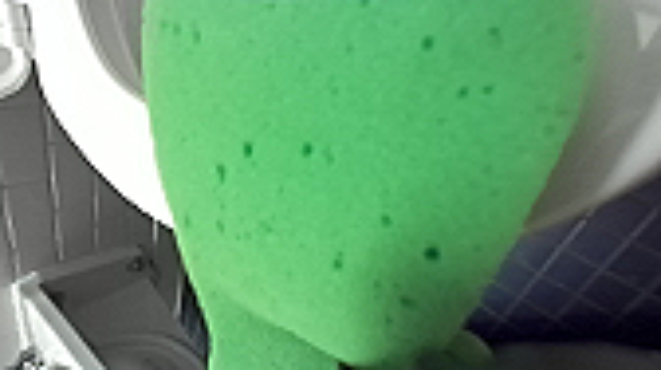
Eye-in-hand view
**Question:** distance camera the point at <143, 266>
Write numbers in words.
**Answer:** ninety-five centimetres

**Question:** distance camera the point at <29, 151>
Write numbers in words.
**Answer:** sixty-three centimetres

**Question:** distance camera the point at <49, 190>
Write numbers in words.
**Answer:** sixty-nine centimetres

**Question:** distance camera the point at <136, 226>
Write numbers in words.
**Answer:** ninety-one centimetres

